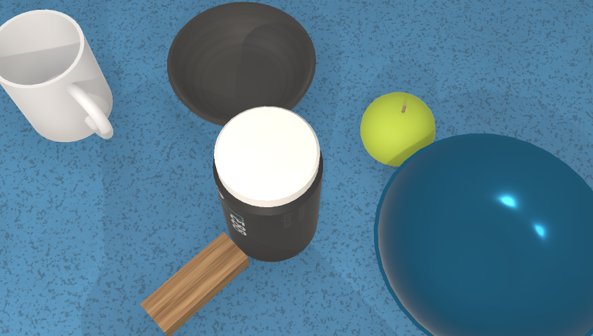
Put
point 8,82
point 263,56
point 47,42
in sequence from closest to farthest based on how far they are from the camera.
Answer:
point 8,82
point 47,42
point 263,56

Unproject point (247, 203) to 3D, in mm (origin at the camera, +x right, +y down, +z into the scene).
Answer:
(-31, 22, 397)

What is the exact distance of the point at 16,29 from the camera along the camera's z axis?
0.502 metres

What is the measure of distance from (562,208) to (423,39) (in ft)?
0.679

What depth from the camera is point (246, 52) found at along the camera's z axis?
0.581 meters

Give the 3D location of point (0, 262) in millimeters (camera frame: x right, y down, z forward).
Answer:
(-236, 75, 497)

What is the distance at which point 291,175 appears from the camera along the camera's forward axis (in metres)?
0.392

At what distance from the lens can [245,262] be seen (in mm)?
486

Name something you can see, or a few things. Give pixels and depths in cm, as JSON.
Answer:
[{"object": "bowl", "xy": [488, 240], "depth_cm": 50.3}, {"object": "jar", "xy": [269, 182], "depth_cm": 38.9}, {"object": "mug", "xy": [43, 59], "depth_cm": 54.5}]

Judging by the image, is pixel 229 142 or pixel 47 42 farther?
pixel 47 42

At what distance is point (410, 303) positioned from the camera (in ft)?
1.499

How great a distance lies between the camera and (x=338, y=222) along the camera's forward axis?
0.513m

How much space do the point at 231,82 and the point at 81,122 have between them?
135 mm

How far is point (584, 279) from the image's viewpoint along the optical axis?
0.460 metres

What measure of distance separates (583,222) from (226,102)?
0.309 meters

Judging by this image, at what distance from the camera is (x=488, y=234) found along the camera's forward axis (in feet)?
1.657

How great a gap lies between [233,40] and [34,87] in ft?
0.614

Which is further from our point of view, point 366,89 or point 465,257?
point 366,89
